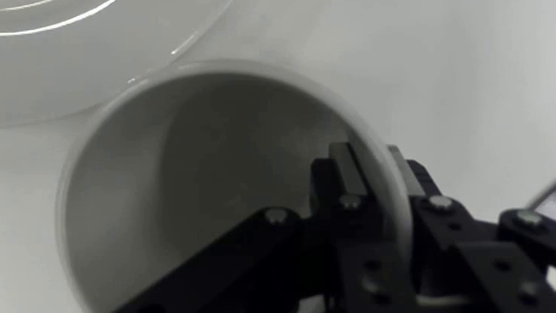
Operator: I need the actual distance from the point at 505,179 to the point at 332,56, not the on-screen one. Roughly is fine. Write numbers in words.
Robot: Ten centimetres
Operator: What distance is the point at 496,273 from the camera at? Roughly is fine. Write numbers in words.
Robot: Ten centimetres
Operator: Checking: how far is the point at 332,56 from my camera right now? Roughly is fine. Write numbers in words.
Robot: Twenty-three centimetres
